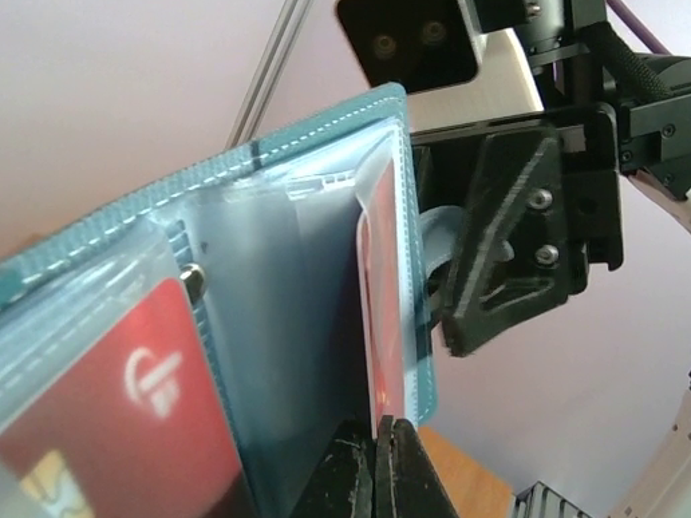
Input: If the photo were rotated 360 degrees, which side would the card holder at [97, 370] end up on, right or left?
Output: left
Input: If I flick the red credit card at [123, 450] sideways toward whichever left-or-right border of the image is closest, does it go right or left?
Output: left
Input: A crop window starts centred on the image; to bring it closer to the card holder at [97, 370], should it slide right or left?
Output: left
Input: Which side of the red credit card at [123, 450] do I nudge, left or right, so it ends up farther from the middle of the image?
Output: right
